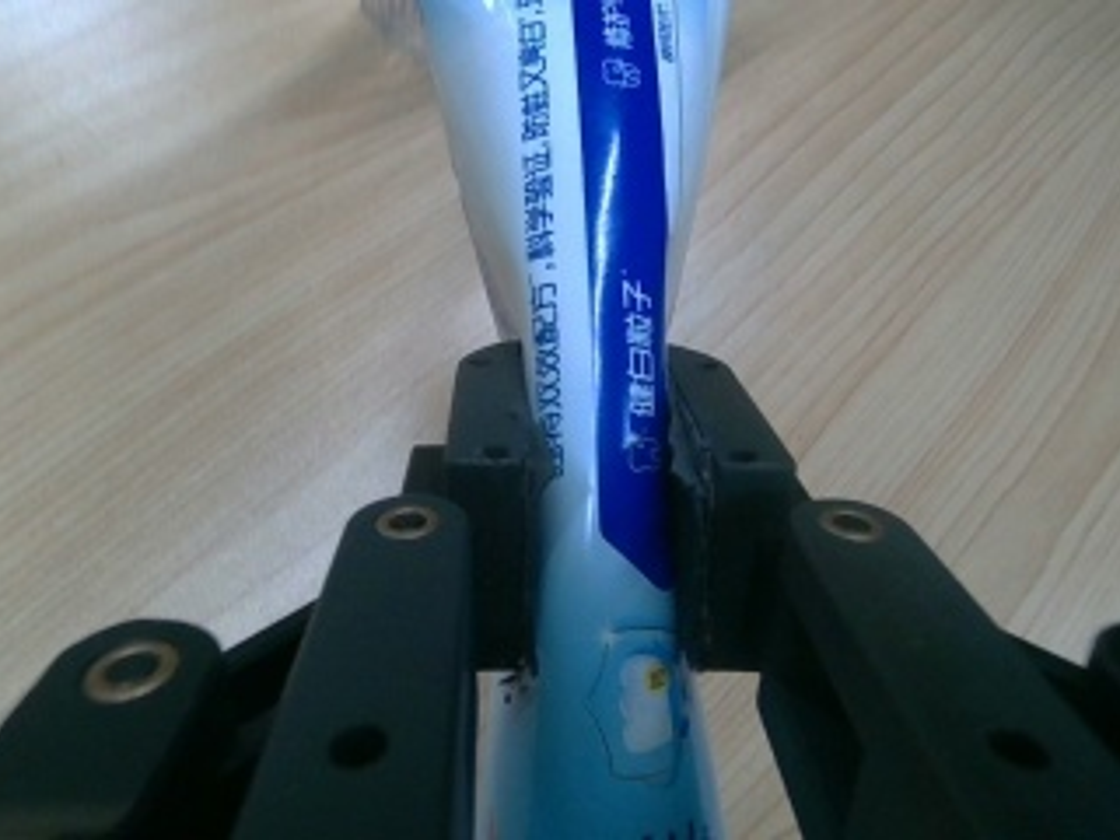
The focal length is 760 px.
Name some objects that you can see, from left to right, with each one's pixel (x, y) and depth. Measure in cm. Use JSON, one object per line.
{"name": "black plastic part", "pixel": [376, 719], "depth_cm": 6.1}
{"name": "black plastic part", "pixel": [736, 484], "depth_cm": 9.0}

